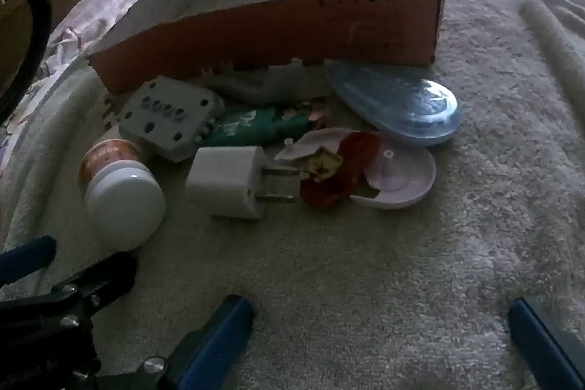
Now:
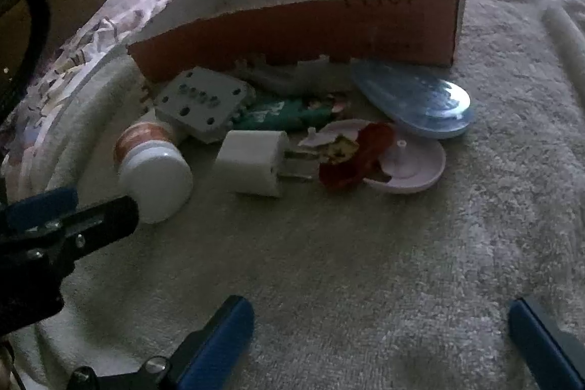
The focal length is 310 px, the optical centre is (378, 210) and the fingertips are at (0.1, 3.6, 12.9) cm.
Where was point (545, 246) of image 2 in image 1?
[544, 253]
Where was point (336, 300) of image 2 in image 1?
[330, 329]
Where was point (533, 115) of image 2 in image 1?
[520, 114]
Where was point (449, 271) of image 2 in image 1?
[449, 290]
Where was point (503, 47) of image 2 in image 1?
[483, 42]
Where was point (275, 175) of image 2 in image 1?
[253, 197]
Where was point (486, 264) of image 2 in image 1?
[487, 278]
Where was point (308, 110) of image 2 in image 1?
[282, 119]
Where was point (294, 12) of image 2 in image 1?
[262, 14]
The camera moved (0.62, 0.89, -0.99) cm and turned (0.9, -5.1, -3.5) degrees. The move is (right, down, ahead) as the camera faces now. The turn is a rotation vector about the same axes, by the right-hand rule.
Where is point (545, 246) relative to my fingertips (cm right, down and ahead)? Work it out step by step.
In image 1: (544, 253)
Lens distortion: large, but it has little effect on this depth
With the camera's turn undone = (544, 253) rotated by (-0.9, 5.1, 3.5) degrees = (579, 272)
Parallax in x = 579 - 545 = 34 px
Pixels from centre = 579 - 378 = 201 px
Depth = (focal length * move right - pixels from centre * move ahead) / parallax = (310 * 0.62 - 201 * (-0.99)) / 34 = (192.2 - (-198.99)) / 34 = 391.19 / 34 = 11.5 cm
Right of the camera: about 6.9 cm
Down from the camera: about 1.5 cm
From the fingertips = (right, down, depth) - fingertips = (6.9, 1.5, 11.5) - (0.1, 3.6, 12.9) = (6.8, -2.1, -1.4) cm
Is that point where the fingertips would close? no
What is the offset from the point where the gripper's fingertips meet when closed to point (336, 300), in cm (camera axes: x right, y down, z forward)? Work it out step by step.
In image 1: (330, 329)
Lens distortion: too large to triangulate
Estimated depth: about 11.4 cm
Right of the camera = (x - centre x) * depth / focal length = (336 - 378) * 11.4 / 310 = -1.5 cm
Down from the camera = (y - centre y) * depth / focal length = (300 - 210) * 11.4 / 310 = 3.3 cm
From the fingertips = (right, down, depth) - fingertips = (-1.5, 3.3, 11.4) - (0.1, 3.6, 12.9) = (-1.6, -0.3, -1.5) cm
Is that point where the fingertips would close? yes
